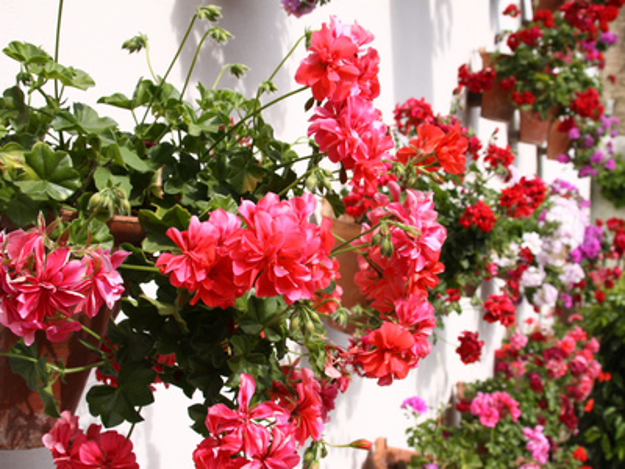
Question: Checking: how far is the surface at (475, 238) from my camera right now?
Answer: 1.575 meters

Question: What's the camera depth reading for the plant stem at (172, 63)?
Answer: 0.791 meters

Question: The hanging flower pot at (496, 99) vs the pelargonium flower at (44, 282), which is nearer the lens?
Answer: the pelargonium flower

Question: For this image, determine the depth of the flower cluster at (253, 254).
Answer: 0.703 meters

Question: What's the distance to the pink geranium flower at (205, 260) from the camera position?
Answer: 0.708 meters

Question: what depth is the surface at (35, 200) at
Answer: 0.767 meters

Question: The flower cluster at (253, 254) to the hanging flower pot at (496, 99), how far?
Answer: 1.677 meters

